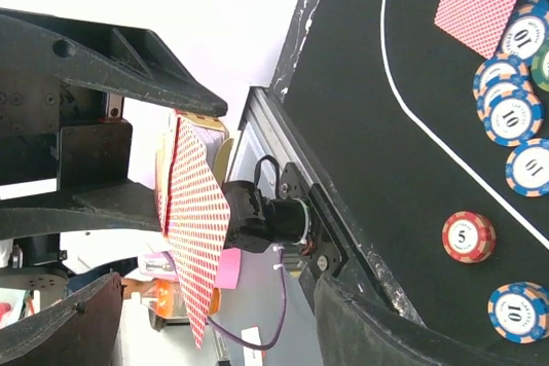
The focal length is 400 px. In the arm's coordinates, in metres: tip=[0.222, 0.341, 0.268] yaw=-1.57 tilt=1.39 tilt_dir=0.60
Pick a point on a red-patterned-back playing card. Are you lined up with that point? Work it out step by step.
Red-patterned-back playing card: pixel (474, 10)
Where the gripper would land if lowered straight down: (216, 281)
Error right in the image: about -0.077 m (measured parallel to the ground, though from here the point appears right of the landing spot)
Error up in the image: about 0.203 m
Image right, in the arm's axes = (cos(yaw), sin(yaw)) = (cos(-1.57), sin(-1.57)) = (0.001, -1.000)
Image up, in the arm's axes = (-sin(yaw), cos(yaw)) = (1.000, 0.001)
Move = error right * image right + error up * image up = -0.077 * (0.001, -1.000) + 0.203 * (1.000, 0.001) = (0.203, 0.077) m
New position = tip + move = (0.222, 0.341) + (0.203, 0.077) = (0.425, 0.418) m
Distance to move = sqrt(0.203^2 + 0.077^2) = 0.217 m
Lined up (within 0.02 m)? 0.217 >= 0.02, so no
